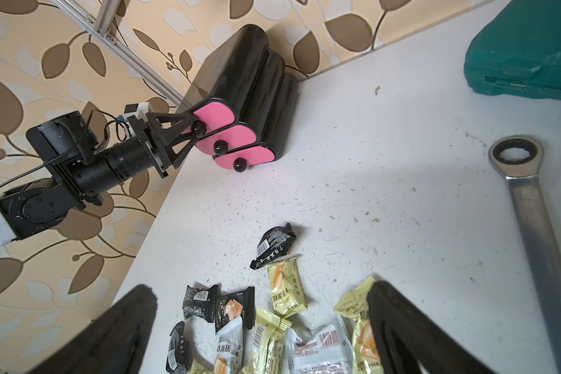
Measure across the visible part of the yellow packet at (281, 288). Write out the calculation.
Actual size ≈ 4.4 cm
Edge pixels: (270, 291), (301, 284)
Apparent size = sqrt((301 - 270)^2 + (291 - 284)^2) = 32 px
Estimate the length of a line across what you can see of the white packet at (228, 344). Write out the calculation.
Actual size ≈ 3.5 cm
Edge pixels: (217, 344), (242, 346)
Apparent size = sqrt((242 - 217)^2 + (346 - 344)^2) = 25 px
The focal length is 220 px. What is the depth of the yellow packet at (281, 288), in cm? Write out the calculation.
Depth = focal length * actual size / apparent size = 220 * 4.4 / 32 = 30.3 cm
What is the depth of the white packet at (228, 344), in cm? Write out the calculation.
Depth = focal length * actual size / apparent size = 220 * 3.5 / 25 = 30.8 cm
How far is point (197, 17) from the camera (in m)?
0.554
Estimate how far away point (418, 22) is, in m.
0.401
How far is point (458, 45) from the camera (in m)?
0.322
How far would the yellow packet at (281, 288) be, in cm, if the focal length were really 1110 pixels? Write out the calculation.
Depth = focal length * actual size / apparent size = 1110 * 4.4 / 32 = 152.6 cm
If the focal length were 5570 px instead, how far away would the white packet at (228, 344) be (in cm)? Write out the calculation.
Depth = focal length * actual size / apparent size = 5570 * 3.5 / 25 = 779.8 cm
